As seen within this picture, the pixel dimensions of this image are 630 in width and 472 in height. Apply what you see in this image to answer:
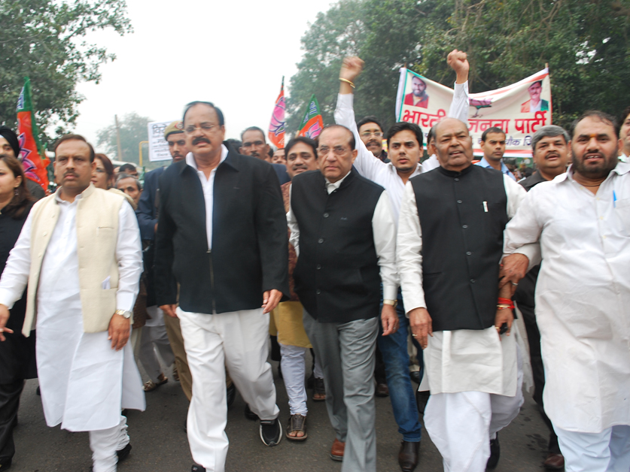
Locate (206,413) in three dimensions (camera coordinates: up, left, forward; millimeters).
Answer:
(-1046, 638, 2869)

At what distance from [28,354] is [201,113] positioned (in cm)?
195

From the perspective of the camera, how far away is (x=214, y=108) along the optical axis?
3107 mm

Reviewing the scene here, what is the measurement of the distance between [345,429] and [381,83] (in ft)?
91.5

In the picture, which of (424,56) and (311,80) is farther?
(311,80)

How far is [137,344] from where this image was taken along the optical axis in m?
3.78

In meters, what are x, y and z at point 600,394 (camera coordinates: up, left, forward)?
(-0.76, -1.36, 2.41)

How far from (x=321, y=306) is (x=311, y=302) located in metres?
0.10

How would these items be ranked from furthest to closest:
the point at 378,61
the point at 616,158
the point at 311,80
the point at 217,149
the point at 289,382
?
the point at 311,80 → the point at 378,61 → the point at 289,382 → the point at 217,149 → the point at 616,158

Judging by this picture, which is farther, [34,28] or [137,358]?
[34,28]

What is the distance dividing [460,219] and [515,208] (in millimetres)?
363

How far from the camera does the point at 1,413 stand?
303cm

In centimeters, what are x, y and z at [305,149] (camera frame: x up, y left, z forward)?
(77, 9, 439)

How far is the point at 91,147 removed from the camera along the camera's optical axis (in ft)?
10.7

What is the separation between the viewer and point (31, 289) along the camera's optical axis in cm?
297

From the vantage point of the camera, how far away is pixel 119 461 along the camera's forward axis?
3.22 meters

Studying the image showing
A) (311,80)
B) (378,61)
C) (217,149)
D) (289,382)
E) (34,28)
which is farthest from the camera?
(311,80)

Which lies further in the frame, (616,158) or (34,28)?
(34,28)

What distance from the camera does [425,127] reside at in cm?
711

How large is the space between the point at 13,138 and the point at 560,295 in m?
4.68

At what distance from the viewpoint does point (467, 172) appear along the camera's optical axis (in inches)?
113

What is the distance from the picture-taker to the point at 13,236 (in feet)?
10.7

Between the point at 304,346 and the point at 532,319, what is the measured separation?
163 cm
